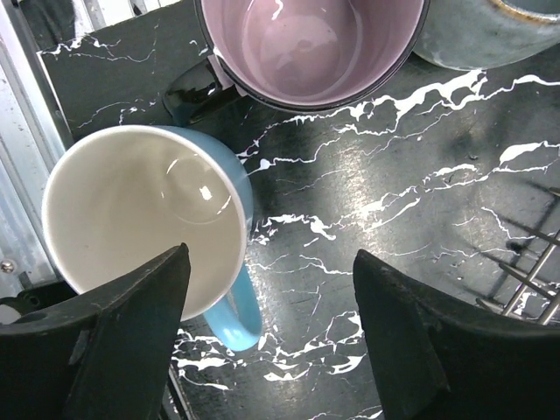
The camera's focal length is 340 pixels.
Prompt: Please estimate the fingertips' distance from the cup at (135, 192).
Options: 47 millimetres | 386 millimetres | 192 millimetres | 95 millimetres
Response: 95 millimetres

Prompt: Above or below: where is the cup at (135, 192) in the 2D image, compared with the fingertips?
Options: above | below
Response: above

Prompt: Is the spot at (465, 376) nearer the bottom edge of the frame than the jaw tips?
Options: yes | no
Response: yes

